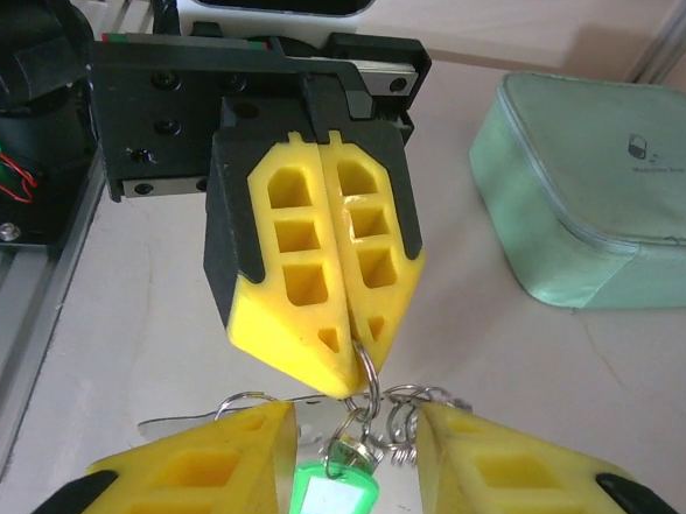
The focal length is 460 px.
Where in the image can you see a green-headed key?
[333,501]

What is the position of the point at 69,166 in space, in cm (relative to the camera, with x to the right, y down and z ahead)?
(-22.3, -7.4, 37.6)

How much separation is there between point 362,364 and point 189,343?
24.0 centimetres

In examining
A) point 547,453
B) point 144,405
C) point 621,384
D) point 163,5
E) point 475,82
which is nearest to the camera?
point 547,453

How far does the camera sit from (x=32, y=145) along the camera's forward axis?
0.346 meters

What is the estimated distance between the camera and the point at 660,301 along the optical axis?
1.284 feet

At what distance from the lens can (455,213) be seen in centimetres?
44.6

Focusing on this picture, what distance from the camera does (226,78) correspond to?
11.8 cm

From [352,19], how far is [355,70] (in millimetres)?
18

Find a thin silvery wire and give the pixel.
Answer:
(245, 395)

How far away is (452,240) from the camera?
42.3 cm

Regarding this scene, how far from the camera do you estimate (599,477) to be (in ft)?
0.203

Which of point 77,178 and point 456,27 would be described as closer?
point 77,178

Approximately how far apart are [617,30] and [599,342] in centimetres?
53.8

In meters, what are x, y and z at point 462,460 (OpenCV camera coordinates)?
(0.018, 0.030, 0.067)

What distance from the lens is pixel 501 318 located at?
1.238 ft

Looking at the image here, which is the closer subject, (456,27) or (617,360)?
(617,360)

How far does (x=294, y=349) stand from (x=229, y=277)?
24mm

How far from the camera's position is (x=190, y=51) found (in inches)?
4.55
